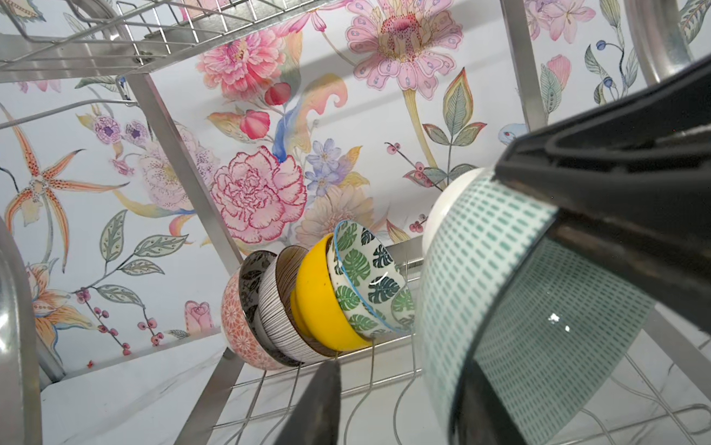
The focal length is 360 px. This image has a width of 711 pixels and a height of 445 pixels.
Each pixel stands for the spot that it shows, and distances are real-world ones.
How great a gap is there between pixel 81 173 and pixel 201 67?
24.2 centimetres

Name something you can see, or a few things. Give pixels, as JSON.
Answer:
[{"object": "green leaf-print bowl", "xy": [369, 287]}]

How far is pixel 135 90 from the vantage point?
382 millimetres

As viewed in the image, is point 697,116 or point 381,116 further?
point 381,116

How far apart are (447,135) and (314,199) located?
0.211 metres

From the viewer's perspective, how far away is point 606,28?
410mm

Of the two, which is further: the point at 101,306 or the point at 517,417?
the point at 101,306

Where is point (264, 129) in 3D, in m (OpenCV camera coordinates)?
(-0.124, -0.123, 0.513)

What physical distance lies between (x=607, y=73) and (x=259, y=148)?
19.20 inches

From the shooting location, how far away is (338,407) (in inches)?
3.76

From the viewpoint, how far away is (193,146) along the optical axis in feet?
1.761

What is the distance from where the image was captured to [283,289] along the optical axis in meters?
0.349

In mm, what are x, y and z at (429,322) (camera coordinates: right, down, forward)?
(19, 23, 92)

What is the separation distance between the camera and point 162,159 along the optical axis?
0.550 m

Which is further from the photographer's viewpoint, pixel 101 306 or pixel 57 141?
pixel 101 306

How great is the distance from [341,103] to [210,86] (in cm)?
17.5

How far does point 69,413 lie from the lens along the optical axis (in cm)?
56.3

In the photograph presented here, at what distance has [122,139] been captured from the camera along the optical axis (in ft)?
1.790
